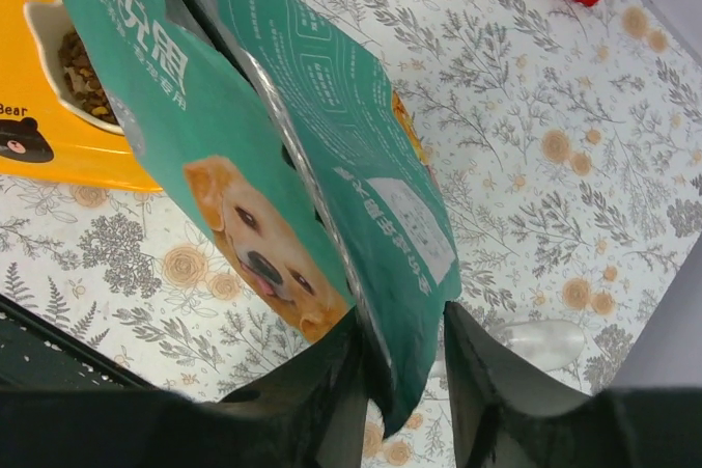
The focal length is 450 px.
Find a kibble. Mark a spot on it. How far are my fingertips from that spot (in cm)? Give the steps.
Where the fingertips would meet: at (408, 309), depth ≈ 14.9 cm
Kibble: at (84, 85), depth ≈ 37.2 cm
Ahead = object depth − fingertip depth = 37.2 − 14.9 = 22.3 cm
Right of the fingertips ≈ -27.3 cm
Down from the fingertips ≈ -16.0 cm
Straight-line distance = √(ahead² + right² + down²) = √(22.3² + (-27.3)² + (-16.0)²) = 38.7 cm
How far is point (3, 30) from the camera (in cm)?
35.6
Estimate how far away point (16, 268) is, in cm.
39.8
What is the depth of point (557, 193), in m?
0.546
